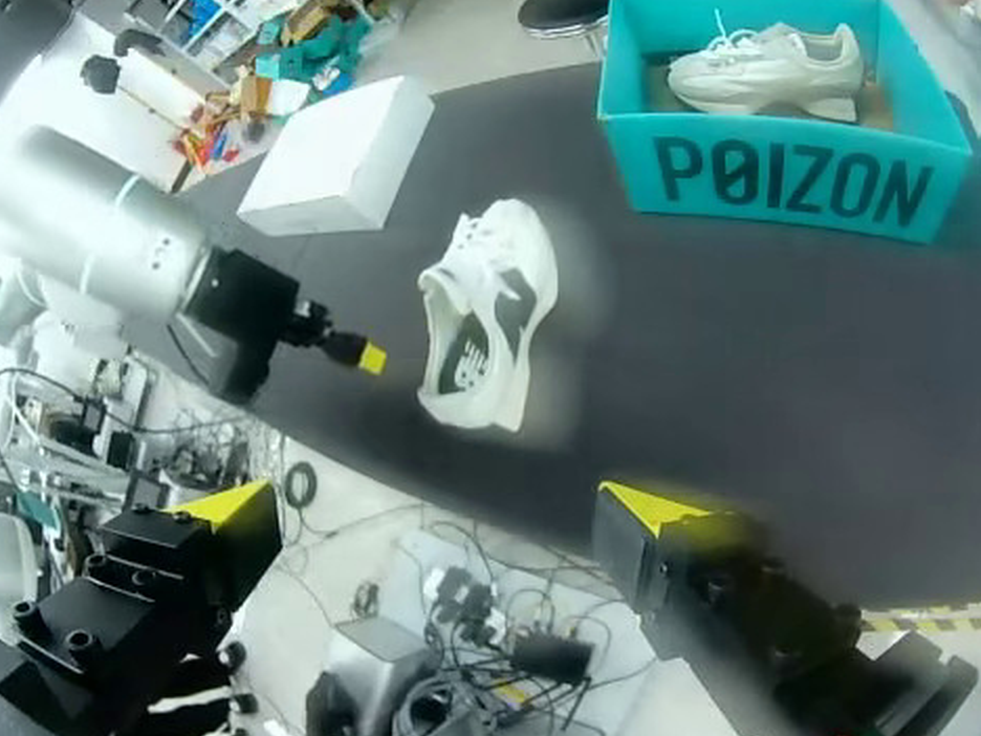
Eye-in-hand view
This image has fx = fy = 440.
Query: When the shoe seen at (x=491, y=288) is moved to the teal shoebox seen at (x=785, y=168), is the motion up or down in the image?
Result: Up
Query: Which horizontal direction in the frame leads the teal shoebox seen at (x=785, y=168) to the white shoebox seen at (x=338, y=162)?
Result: Left
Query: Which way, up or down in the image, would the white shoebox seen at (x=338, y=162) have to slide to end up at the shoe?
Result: Down
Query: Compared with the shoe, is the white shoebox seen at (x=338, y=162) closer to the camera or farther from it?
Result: Farther
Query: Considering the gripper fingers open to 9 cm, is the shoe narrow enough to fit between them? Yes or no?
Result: No
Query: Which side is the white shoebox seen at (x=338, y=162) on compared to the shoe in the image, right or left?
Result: Left
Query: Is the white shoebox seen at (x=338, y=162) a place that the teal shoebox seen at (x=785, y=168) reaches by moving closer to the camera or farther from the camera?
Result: Farther
